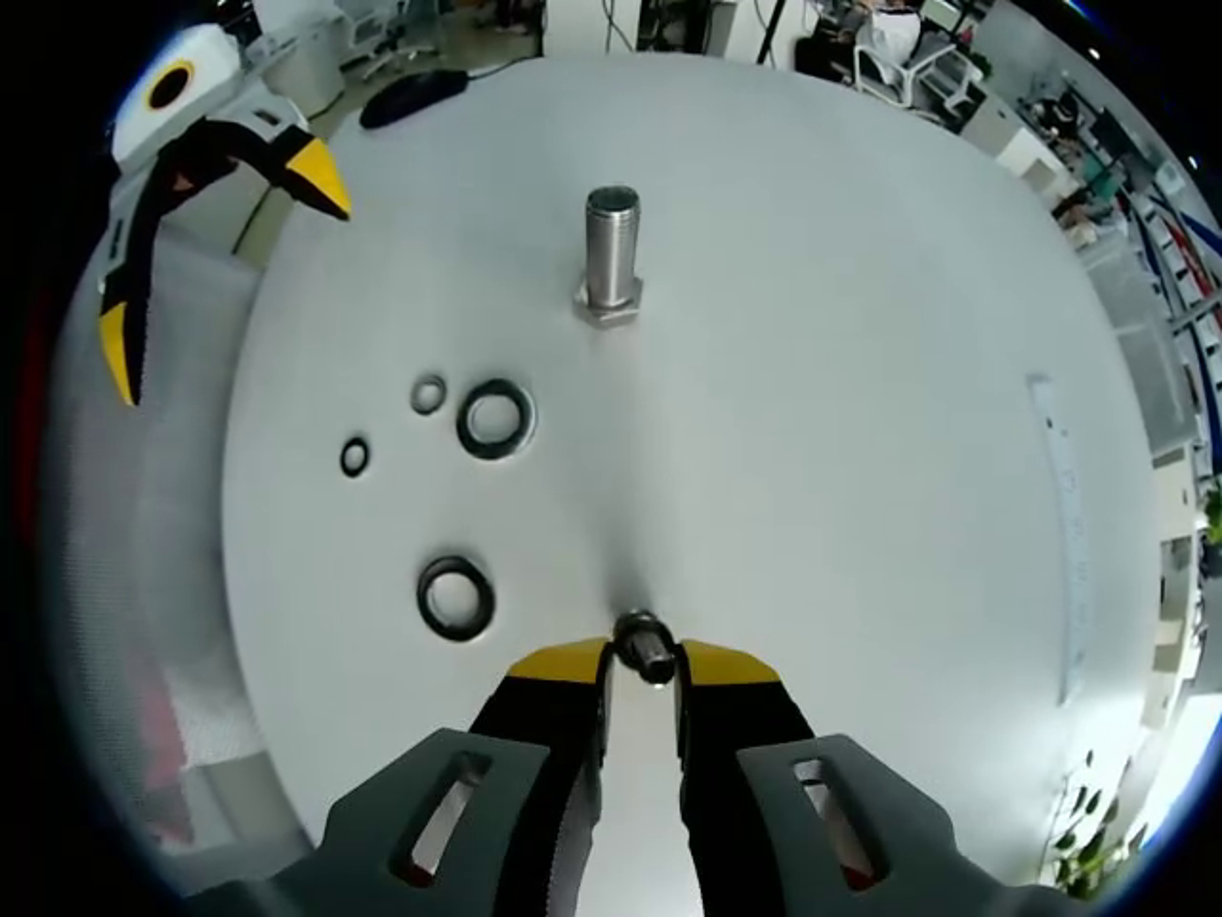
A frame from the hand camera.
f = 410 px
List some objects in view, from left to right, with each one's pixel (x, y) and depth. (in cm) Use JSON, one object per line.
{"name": "black ring", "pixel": [434, 570], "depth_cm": 14.9}
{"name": "black ring", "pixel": [495, 386], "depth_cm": 16.7}
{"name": "large silver hex bolt", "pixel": [610, 293], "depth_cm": 16.1}

